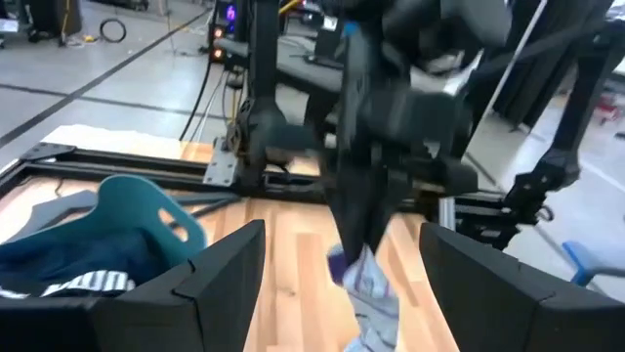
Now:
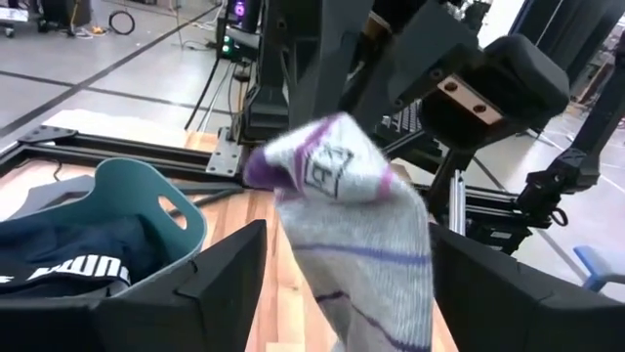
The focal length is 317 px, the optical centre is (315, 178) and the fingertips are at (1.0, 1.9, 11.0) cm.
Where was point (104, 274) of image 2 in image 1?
[112, 288]
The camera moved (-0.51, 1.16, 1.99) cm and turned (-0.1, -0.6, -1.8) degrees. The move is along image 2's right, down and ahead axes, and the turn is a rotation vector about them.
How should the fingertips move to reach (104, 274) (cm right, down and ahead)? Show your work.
In image 1: (112, 288)
Lens distortion: small
With the camera's turn undone = (112, 288) rotated by (0.1, 0.6, 1.8) degrees = (113, 280)
Shift in x = 113 − 104 = 9 px, too small to triangulate
Depth ≈ 25.4 cm
Right of the camera ≈ -17.1 cm
Down from the camera ≈ 7.8 cm
Offset = (right, down, depth) − fingertips = (-17.1, 7.8, 25.4) − (1.0, 1.9, 11.0) = (-18.1, 5.9, 14.4) cm
Between the fingers? no
